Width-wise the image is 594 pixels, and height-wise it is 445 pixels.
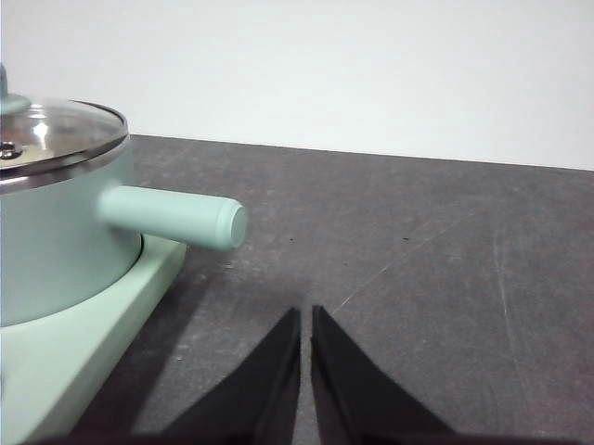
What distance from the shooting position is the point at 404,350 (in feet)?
1.040

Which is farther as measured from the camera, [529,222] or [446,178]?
[446,178]

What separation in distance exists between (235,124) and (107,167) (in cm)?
50.3

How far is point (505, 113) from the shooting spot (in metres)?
0.679

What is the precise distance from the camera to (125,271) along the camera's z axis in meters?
0.290

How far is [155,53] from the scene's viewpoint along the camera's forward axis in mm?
695

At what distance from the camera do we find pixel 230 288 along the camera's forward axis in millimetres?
374

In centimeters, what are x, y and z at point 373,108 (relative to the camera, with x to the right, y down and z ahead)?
(11.5, -18.9, 69.8)

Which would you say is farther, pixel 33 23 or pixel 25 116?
pixel 33 23

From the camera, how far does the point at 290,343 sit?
97 millimetres

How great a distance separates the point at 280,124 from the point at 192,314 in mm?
460

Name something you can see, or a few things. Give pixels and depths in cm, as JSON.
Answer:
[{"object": "pot", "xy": [46, 233], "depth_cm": 23.1}]

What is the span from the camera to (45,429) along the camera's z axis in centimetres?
19.1

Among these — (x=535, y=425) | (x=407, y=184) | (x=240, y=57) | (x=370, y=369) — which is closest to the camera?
(x=370, y=369)

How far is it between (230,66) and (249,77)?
0.113 ft

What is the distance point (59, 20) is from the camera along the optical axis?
0.686m

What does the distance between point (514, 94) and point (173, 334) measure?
0.623 meters

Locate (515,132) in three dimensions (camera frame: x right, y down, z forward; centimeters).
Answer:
(34.6, -14.7, 69.1)
